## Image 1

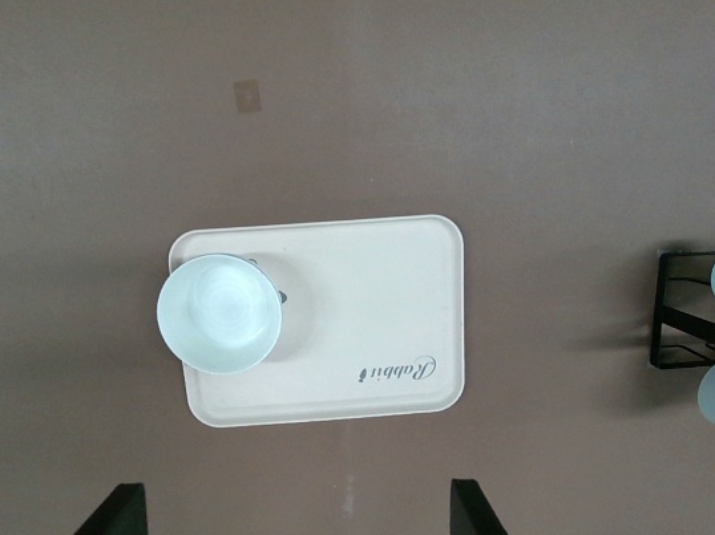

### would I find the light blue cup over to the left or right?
left

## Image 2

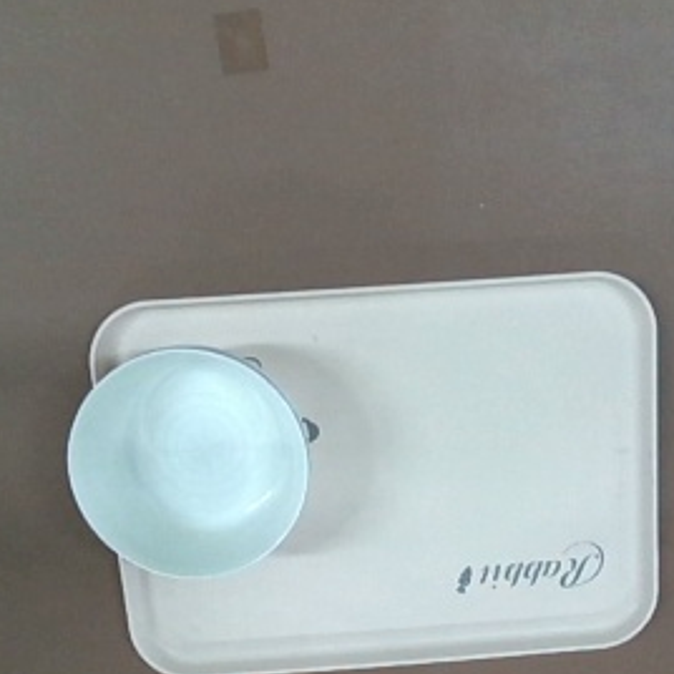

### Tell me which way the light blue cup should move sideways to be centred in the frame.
right

